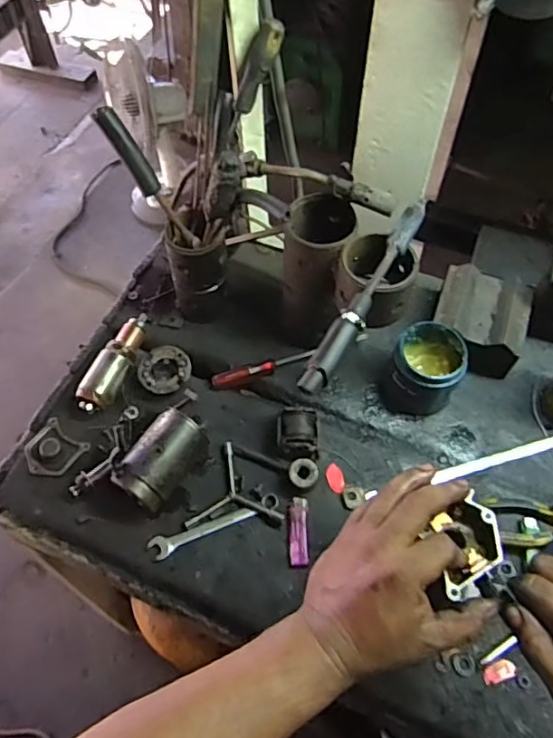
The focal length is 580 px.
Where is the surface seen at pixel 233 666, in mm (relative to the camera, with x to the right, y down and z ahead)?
(-31, 214, 449)

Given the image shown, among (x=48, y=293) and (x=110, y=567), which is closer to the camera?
(x=110, y=567)

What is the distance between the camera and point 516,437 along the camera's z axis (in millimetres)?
802

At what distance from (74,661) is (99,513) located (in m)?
0.878

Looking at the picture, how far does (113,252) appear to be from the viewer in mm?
2215

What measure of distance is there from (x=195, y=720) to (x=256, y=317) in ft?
1.894

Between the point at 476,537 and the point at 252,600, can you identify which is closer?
the point at 476,537

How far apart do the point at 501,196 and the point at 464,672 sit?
1542mm

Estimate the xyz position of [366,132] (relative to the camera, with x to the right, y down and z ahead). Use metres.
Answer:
(0.144, -0.381, 0.891)

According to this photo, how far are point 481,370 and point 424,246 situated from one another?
2.281 ft

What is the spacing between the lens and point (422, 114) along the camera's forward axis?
0.828m

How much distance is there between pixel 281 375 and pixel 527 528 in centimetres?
36.8

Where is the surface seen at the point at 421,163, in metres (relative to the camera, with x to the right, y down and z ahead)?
(0.236, -0.336, 0.910)

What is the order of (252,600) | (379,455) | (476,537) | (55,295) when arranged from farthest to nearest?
(55,295), (379,455), (252,600), (476,537)

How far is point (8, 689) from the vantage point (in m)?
1.425

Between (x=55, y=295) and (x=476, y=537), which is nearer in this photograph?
(x=476, y=537)

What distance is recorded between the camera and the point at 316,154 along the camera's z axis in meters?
2.272

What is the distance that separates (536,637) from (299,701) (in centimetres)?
17.8

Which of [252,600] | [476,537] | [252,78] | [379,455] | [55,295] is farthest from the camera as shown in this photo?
[55,295]

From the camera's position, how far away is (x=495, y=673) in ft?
2.196

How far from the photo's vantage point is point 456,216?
1.409 m

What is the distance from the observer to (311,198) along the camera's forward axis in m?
0.713

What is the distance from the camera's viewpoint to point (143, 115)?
183.6cm
